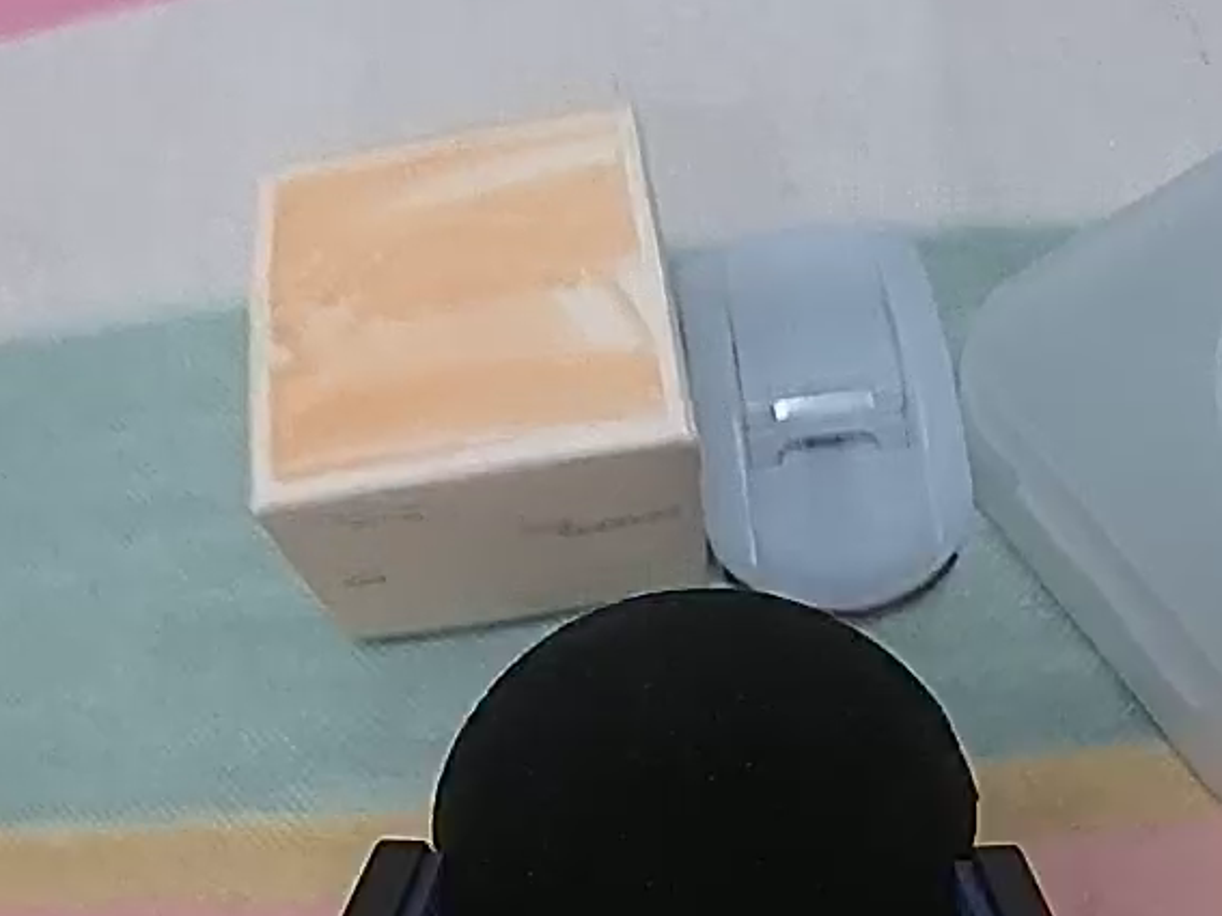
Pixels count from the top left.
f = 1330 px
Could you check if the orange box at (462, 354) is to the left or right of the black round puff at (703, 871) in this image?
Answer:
left
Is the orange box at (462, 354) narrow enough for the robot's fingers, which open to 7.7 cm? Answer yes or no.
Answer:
yes
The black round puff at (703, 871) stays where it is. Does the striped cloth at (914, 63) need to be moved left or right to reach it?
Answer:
left
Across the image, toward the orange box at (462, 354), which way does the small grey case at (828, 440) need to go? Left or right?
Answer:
left
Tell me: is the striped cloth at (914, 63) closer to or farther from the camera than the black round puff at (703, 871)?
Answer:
farther
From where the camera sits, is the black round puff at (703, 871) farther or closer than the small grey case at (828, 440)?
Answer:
closer
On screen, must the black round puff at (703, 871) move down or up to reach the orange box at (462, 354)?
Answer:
up
